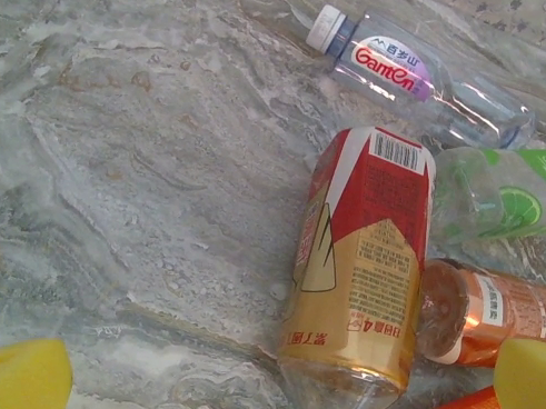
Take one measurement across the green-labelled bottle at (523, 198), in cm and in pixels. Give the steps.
Actual size ≈ 5.9 cm
Edge pixels: (523, 149), (523, 236)
Size in pixels = 236 - 149 = 87 px
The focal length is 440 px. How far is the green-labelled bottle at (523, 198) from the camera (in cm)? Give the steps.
Depth = focal length × actual size / size in pixels = 440 × 5.9 / 87 = 29.8 cm
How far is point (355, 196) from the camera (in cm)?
23.0
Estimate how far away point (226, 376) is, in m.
0.232
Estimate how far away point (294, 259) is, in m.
0.273
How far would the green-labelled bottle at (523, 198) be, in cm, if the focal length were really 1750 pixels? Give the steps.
Depth = focal length × actual size / size in pixels = 1750 × 5.9 / 87 = 118.7 cm
